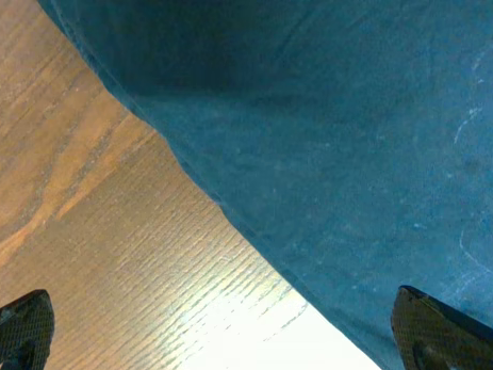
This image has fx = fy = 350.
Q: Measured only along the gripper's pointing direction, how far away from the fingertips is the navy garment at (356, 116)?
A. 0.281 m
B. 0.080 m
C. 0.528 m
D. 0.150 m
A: D.
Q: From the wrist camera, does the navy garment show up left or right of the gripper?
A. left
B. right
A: B.
